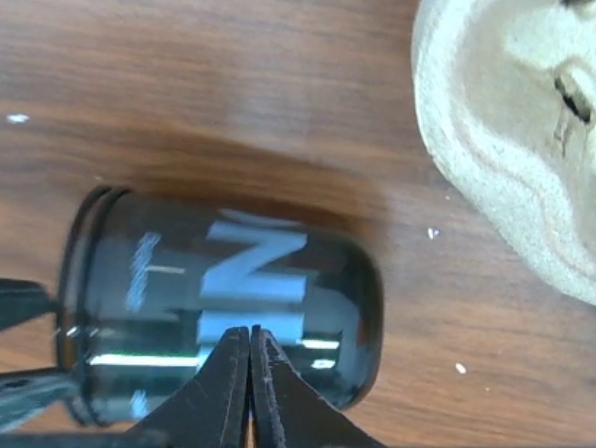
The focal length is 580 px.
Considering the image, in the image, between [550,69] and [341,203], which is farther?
[341,203]

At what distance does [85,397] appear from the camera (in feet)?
0.555

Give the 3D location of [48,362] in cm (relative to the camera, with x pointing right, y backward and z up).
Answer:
(-13.0, -28.4, -7.2)

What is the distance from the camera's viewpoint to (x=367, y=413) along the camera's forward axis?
26.5 centimetres

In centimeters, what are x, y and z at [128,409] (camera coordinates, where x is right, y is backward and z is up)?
(-5.3, -17.3, -5.8)

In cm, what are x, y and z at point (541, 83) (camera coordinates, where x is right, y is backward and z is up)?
(6.6, -16.3, 3.8)

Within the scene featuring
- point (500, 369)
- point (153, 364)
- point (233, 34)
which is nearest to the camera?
point (153, 364)

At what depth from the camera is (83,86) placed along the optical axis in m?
0.223

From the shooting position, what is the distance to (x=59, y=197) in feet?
0.801

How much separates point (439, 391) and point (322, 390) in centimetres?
9.3

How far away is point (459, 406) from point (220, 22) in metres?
0.188

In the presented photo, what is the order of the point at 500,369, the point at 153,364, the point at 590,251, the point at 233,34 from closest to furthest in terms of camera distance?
the point at 590,251
the point at 153,364
the point at 233,34
the point at 500,369

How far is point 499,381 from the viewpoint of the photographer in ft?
0.810

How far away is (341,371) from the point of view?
0.182 meters

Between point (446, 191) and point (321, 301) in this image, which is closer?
point (321, 301)

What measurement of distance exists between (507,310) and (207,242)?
0.418ft

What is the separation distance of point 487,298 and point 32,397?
0.562 feet

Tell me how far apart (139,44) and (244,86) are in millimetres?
42

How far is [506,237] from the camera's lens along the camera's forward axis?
0.144 metres

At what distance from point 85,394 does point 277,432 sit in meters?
0.111

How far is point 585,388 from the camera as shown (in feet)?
0.795

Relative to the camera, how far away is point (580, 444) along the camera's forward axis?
25.3 cm

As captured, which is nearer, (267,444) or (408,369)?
(267,444)
